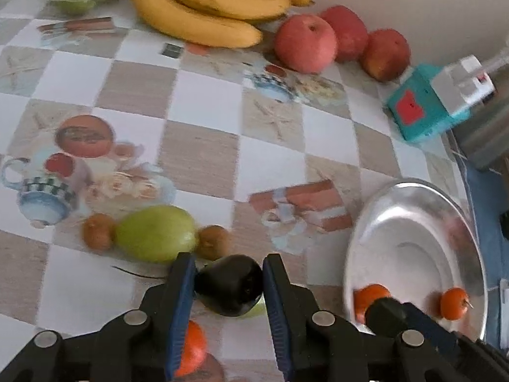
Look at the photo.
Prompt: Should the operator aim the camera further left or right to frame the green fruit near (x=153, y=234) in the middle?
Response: Left.

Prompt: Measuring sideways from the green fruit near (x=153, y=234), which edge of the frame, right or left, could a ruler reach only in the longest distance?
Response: Right.

